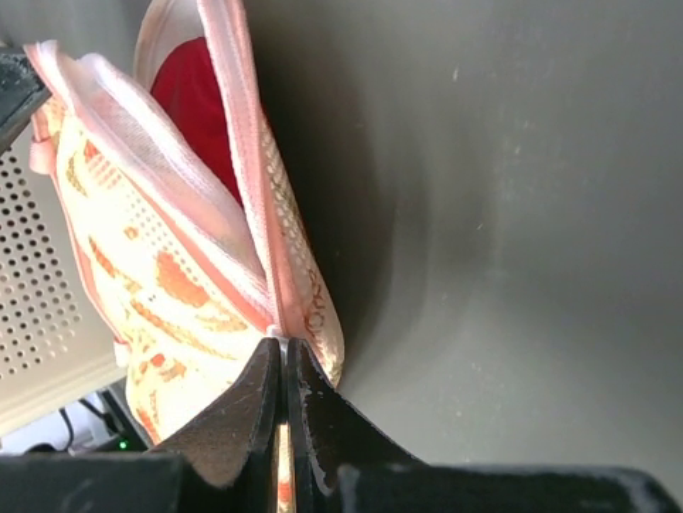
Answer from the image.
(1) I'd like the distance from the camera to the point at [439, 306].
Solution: 0.169 meters
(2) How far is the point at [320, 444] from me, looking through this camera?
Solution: 0.078 meters
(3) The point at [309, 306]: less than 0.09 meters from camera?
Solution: no
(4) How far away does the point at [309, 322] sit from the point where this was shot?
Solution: 0.162 meters
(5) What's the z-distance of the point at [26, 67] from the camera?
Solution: 0.222 meters
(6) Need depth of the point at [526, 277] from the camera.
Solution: 0.141 meters
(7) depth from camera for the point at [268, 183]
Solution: 0.157 meters
